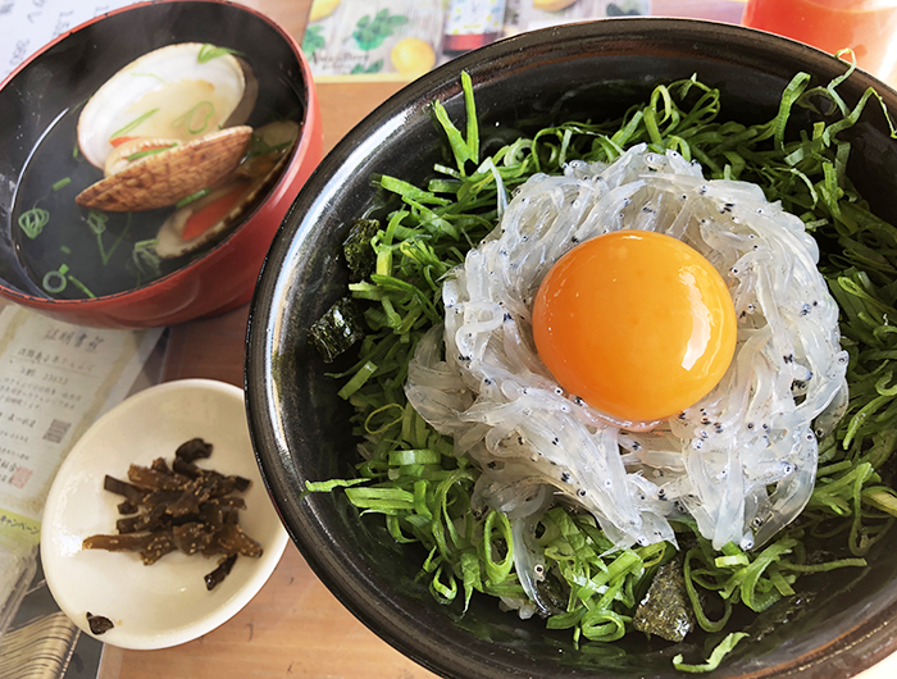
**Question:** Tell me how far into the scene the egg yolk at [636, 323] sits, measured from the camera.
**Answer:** 17.8 cm

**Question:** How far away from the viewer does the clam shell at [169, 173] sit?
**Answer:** 24.9 cm

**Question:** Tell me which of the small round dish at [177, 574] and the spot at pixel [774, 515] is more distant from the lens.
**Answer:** the small round dish at [177, 574]

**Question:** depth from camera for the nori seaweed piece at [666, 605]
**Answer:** 17.9 cm

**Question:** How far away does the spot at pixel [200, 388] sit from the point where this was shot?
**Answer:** 23.9 cm

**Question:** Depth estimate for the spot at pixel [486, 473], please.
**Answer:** 19.3 cm

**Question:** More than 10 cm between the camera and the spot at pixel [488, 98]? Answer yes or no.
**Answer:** yes

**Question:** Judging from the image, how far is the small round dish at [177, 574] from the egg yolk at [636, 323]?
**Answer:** 14.3 cm

